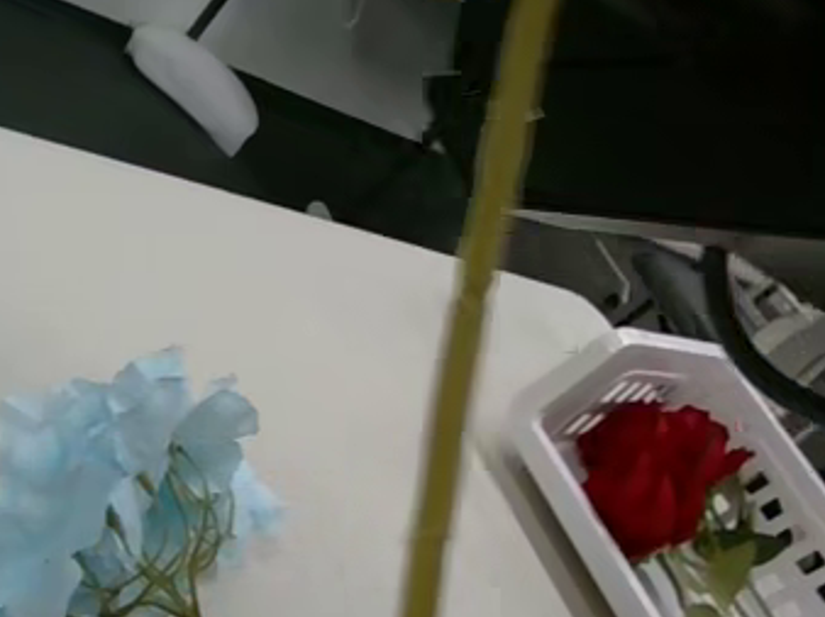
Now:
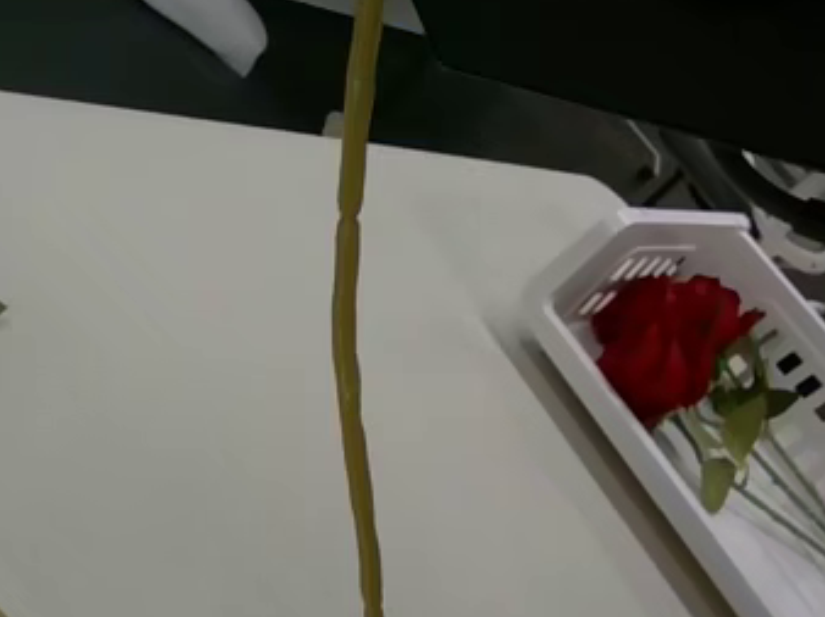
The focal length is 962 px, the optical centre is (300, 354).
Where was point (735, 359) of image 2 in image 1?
[719, 498]
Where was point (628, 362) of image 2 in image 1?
[617, 491]
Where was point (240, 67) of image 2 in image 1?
[228, 146]
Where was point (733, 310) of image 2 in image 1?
[721, 446]
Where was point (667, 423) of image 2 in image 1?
[652, 561]
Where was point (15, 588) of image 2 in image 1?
out of view
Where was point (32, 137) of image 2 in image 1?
[8, 174]
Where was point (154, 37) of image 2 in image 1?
[145, 107]
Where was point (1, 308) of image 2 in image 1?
out of view
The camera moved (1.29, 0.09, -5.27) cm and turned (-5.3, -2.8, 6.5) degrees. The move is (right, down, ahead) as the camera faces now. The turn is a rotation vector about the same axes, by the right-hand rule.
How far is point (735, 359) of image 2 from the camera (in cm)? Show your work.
Match in image 1: (719, 498)
Lens distortion: small
With the camera's turn undone = (719, 498) rotated by (5.3, 2.8, -6.5) degrees = (782, 359)
Shift in x = 782 − 735 = 47 px
Pixels from centre = 782 − 300 = 482 px
Depth = (focal length × move right − pixels from centre × move ahead) ÷ shift = (962 × 1.29 − 482 × (-5.27)) ÷ 47 = (1240.98 − (-2540.14)) ÷ 47 = 3781.12 ÷ 47 = 80.4 cm
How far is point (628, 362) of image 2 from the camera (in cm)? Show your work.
Match in image 1: (617, 491)
Lens distortion: small
With the camera's turn undone = (617, 491) rotated by (5.3, 2.8, -6.5) degrees = (676, 363)
Shift in x = 676 − 628 = 48 px
Pixels from centre = 676 − 300 = 376 px
Depth = (focal length × move right − pixels from centre × move ahead) ÷ shift = (962 × 1.29 − 376 × (-5.27)) ÷ 48 = (1240.98 − (-1981.52)) ÷ 48 = 3222.5 ÷ 48 = 67.1 cm
